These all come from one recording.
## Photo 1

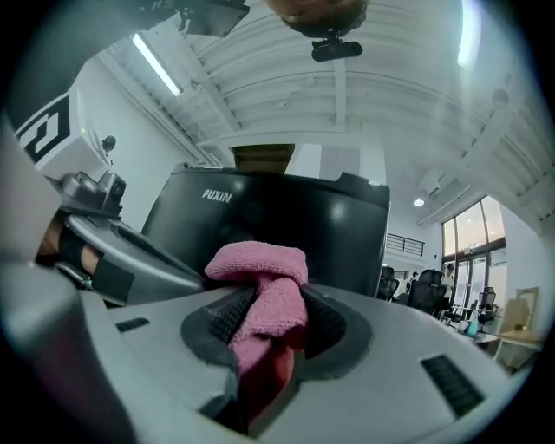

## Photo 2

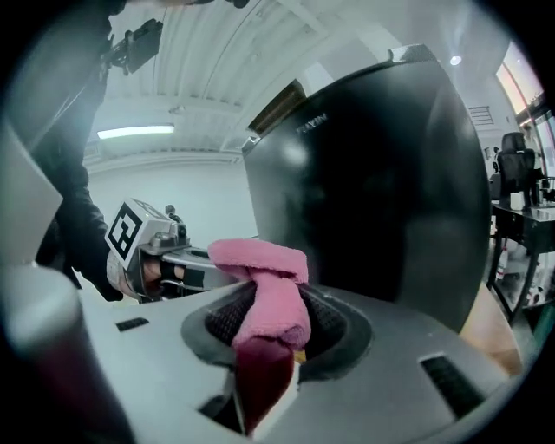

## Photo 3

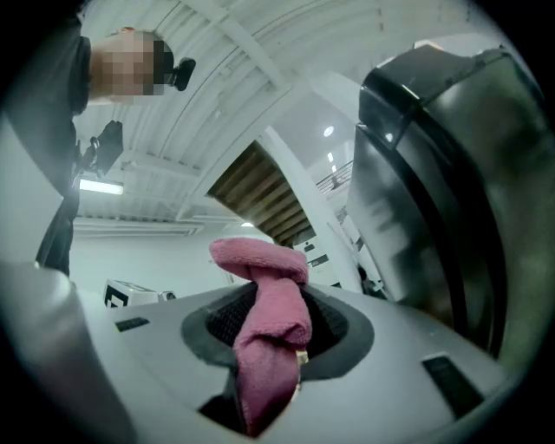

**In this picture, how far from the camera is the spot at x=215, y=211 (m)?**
2.93 m

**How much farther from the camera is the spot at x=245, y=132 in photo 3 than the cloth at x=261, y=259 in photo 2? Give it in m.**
1.37 m

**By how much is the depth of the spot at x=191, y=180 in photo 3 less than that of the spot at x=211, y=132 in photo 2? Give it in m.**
0.48 m

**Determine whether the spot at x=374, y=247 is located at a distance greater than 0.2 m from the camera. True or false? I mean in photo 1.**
false

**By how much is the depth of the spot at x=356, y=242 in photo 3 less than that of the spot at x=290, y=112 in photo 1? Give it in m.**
0.28 m

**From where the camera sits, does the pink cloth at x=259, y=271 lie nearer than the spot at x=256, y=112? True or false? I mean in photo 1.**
true

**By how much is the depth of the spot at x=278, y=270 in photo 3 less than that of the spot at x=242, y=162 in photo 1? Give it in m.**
2.63 m

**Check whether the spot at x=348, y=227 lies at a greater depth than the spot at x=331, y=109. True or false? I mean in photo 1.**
false

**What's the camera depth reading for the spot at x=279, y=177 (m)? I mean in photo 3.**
2.23 m

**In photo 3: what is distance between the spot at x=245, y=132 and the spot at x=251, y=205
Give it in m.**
1.47 m

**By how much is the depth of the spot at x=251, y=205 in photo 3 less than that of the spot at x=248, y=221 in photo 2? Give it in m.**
1.12 m

